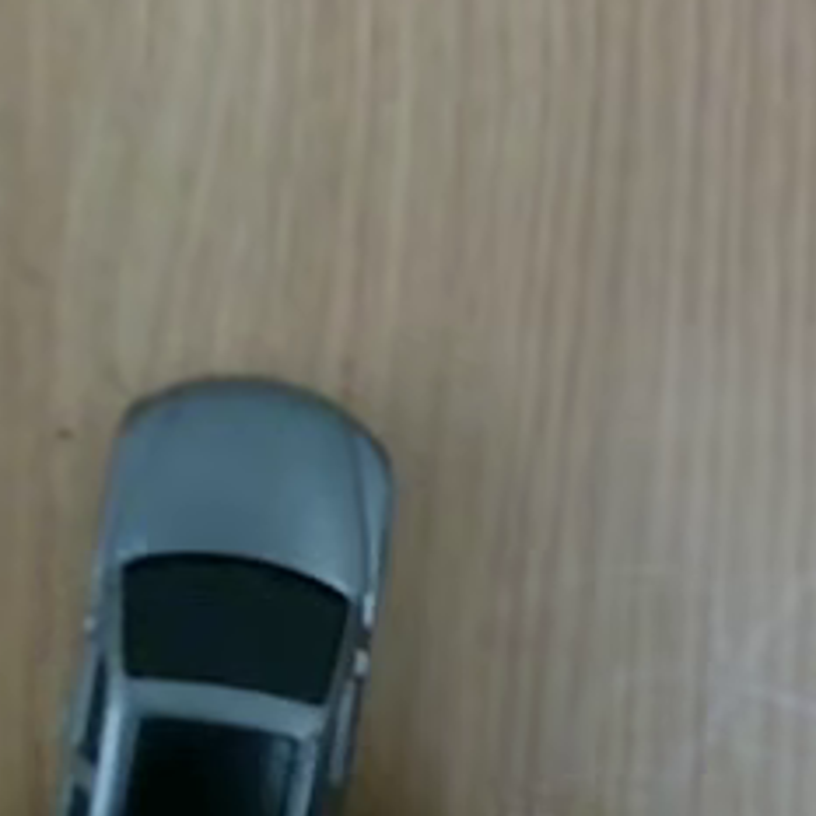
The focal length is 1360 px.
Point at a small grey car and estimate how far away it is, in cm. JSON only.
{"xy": [211, 737], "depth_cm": 11.8}
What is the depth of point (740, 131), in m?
0.144
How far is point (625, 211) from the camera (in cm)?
14.3
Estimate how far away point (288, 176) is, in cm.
13.9
